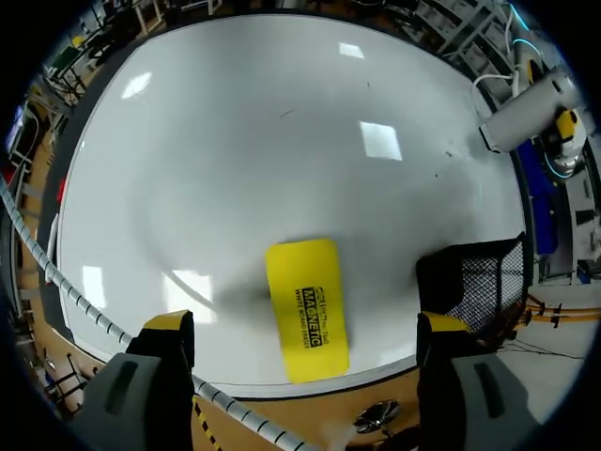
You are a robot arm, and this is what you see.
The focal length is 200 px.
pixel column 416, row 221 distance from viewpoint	18 cm
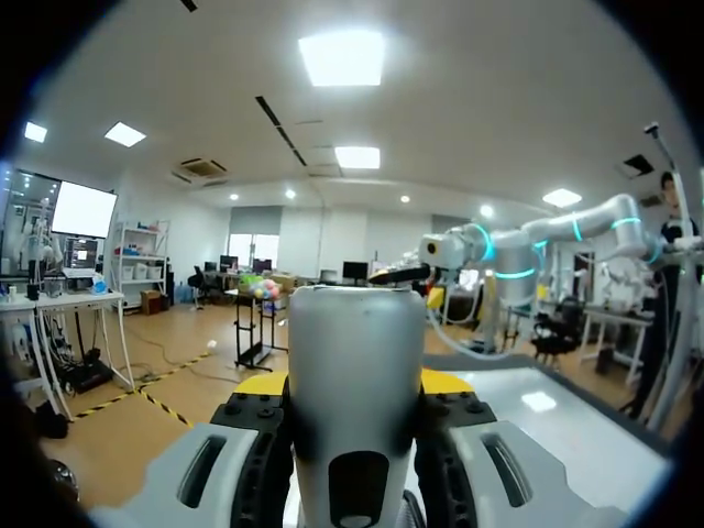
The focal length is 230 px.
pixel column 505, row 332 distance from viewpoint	218 cm
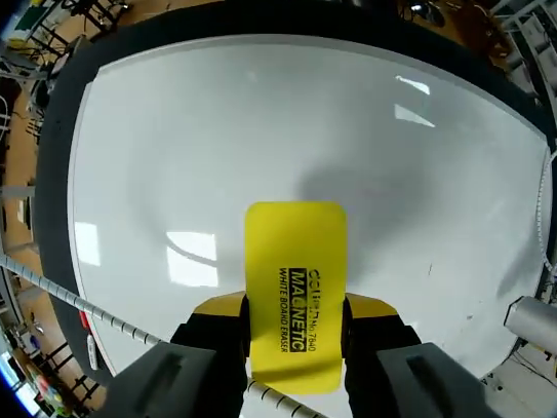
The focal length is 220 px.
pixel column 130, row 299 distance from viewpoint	19 cm
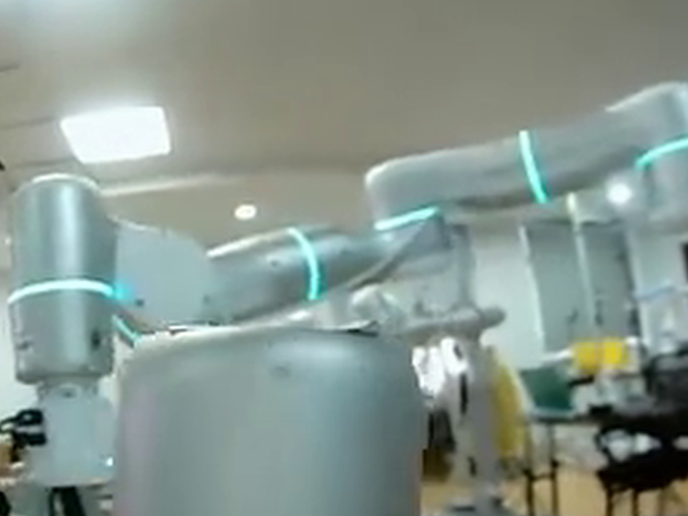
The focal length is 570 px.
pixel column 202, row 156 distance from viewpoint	380 cm
